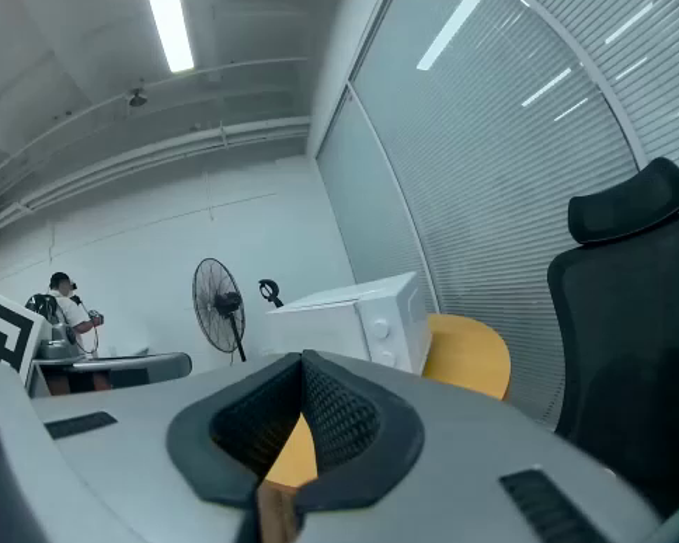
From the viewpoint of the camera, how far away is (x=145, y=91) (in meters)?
0.920

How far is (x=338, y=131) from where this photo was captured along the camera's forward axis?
1614mm

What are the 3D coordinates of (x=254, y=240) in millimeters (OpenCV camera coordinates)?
(-925, -329, 2176)

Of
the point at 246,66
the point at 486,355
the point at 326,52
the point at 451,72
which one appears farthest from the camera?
the point at 246,66

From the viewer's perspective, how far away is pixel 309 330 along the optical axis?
1.883 ft

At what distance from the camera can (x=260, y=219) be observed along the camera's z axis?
221.5 centimetres

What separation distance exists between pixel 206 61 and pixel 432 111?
2262 mm

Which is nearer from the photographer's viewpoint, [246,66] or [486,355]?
[486,355]

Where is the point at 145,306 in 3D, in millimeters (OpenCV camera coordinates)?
(-2076, 457, 1742)

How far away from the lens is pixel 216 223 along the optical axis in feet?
6.789

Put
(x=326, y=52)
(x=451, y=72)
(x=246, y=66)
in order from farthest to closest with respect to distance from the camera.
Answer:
1. (x=246, y=66)
2. (x=326, y=52)
3. (x=451, y=72)

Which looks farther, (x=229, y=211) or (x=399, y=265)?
(x=229, y=211)

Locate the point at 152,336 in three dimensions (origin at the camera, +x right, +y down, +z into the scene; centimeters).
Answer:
(-197.4, 77.7, 174.5)

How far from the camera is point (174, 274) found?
1882 millimetres

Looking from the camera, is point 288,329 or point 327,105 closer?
point 288,329

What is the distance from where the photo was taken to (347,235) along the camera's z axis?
211.3 cm

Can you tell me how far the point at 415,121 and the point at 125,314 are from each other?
3139mm

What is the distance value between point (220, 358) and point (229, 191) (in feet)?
6.214

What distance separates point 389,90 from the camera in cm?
98.1

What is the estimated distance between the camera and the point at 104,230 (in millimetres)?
1587

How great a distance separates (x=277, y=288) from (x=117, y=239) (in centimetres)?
216.4

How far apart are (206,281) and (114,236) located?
5.397 ft

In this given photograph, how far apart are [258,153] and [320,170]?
875mm
